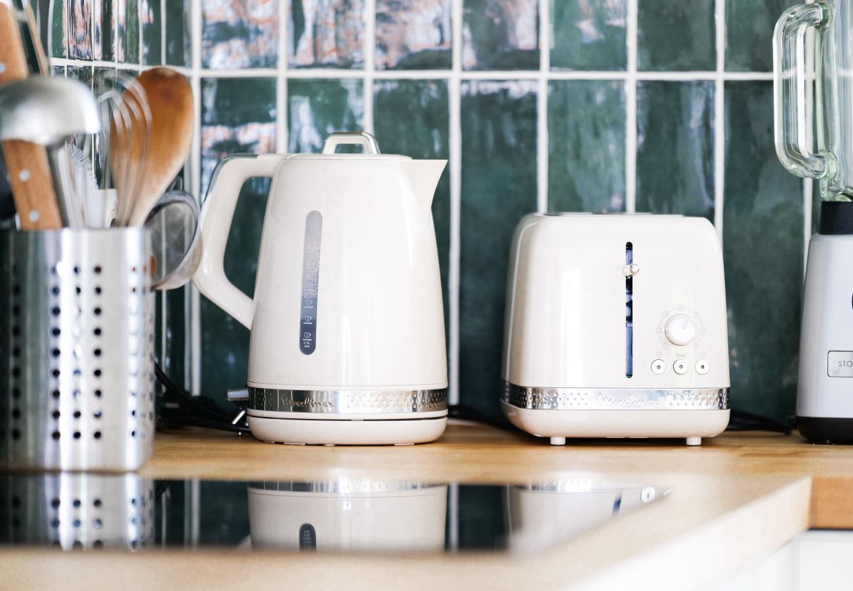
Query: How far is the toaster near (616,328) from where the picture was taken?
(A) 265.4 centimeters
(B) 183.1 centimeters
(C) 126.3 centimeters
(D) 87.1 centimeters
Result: C
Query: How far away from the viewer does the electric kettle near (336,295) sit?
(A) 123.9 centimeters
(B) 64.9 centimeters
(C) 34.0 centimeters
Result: A
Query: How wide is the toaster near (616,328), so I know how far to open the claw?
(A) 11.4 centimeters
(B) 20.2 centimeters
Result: B
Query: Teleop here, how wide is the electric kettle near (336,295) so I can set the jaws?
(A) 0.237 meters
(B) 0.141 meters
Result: A
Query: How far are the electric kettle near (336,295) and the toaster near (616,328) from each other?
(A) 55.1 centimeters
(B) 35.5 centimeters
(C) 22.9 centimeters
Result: C
